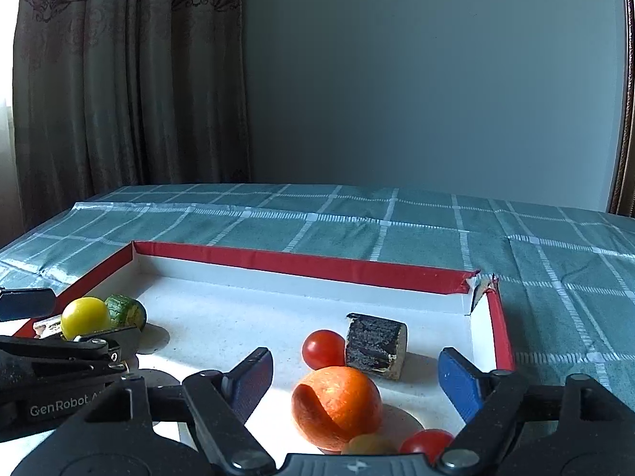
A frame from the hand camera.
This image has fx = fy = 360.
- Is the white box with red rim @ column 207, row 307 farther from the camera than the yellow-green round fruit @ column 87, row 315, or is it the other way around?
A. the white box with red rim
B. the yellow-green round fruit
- A
